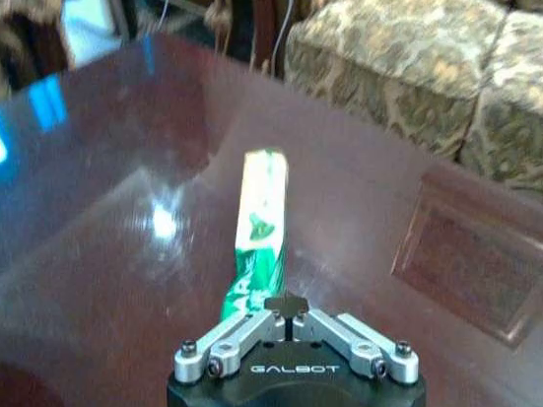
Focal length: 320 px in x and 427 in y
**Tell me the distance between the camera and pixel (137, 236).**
35.6 cm, roughly.

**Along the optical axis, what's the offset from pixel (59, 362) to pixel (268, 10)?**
Pixel (268, 10) sits 74.8 cm further back.

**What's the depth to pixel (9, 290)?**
30.6 cm from the camera.

